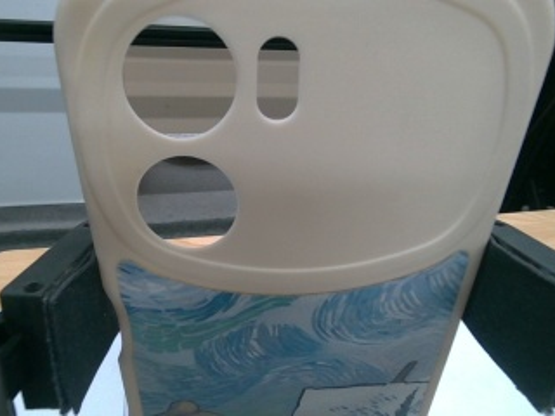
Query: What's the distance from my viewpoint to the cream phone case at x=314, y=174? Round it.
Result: ~6cm
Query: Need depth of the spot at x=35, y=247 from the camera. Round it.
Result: ~120cm
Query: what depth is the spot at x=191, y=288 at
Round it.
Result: ~7cm
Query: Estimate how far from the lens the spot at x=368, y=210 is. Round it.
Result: ~7cm
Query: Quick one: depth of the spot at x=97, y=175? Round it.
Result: ~6cm
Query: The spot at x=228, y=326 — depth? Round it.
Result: ~7cm
